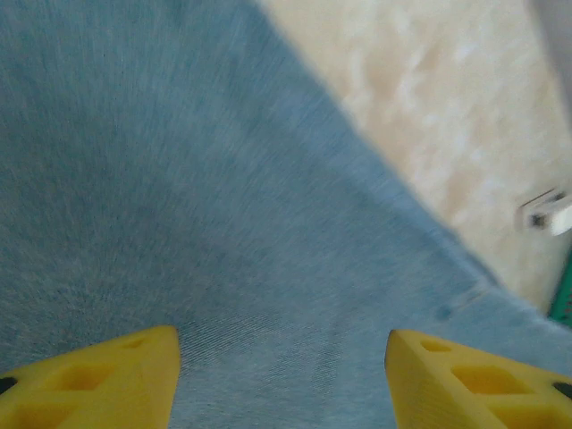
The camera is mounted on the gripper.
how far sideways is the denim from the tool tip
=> Left: 0.045 m
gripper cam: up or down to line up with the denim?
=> Up
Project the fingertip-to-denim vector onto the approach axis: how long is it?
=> Around 0.089 m
